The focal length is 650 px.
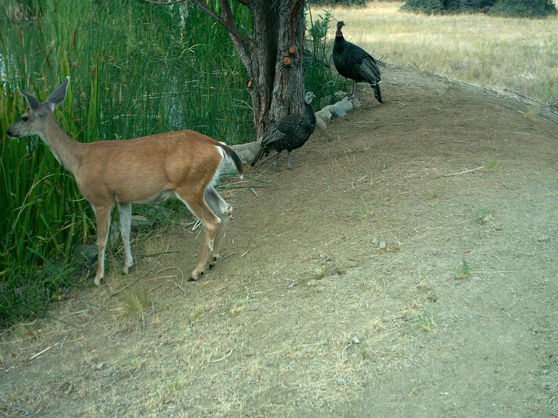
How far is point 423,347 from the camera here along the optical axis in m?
3.60

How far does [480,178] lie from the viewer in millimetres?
5594

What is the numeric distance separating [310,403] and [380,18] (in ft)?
62.3

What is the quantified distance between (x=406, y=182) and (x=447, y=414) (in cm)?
287

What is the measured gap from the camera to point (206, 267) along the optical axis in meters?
5.11

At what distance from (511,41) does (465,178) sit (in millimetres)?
10775

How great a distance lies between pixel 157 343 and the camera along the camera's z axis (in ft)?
13.9

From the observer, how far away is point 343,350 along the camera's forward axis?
12.1 ft

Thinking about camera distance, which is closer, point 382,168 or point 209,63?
point 382,168

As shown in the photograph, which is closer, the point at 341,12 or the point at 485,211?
the point at 485,211

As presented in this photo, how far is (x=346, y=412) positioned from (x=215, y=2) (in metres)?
7.10

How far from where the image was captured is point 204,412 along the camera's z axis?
3.47m

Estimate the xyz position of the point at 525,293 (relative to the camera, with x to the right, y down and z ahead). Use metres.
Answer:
(1.49, 0.51, 3.92)

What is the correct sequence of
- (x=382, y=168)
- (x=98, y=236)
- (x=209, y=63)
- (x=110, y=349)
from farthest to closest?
(x=209, y=63) → (x=382, y=168) → (x=98, y=236) → (x=110, y=349)

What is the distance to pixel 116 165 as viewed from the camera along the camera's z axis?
489cm

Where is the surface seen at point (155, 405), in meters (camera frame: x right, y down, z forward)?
(-0.69, 1.10, 3.61)

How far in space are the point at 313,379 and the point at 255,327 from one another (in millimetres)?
701

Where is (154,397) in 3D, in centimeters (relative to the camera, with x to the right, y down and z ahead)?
(-71, 107, 368)

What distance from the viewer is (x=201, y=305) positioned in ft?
14.9

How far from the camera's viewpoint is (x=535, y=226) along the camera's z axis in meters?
4.64

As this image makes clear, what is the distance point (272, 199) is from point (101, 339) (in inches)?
87.1

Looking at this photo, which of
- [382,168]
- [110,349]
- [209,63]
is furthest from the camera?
[209,63]

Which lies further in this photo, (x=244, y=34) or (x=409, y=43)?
(x=409, y=43)
